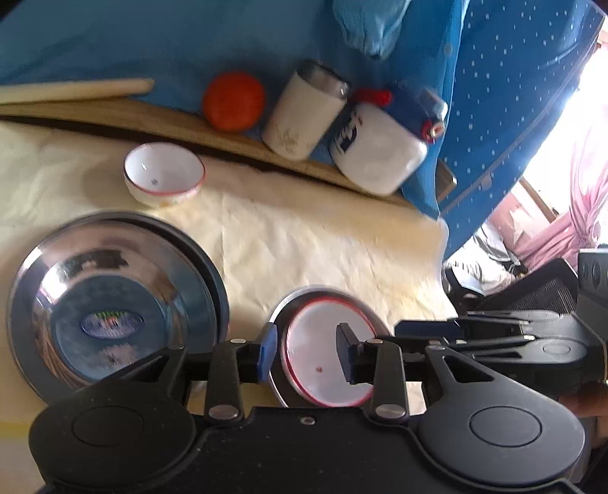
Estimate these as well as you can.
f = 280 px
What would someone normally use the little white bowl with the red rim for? It is normally used to hold a small serving of food, such as rice, soup or sauce.
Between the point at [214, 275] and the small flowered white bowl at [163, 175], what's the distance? The distance is about 15.1 cm.
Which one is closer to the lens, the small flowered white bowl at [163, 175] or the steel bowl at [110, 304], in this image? I'd say the steel bowl.
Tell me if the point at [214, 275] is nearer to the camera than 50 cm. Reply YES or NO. YES
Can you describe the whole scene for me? A black gripper reaches over a surface with a pale cream covering, where metal dishes and white, red-rimmed dishes are set out. Along a wooden ledge behind them are a round orange-red object and two whitish containers, in front of a blue cloth. On the right, a bright area shows a pink curtain and some clutter.
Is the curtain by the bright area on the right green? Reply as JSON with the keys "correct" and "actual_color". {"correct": false, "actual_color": "pink"}
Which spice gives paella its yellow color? Saffron
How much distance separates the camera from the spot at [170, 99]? Close to 26.6 cm.
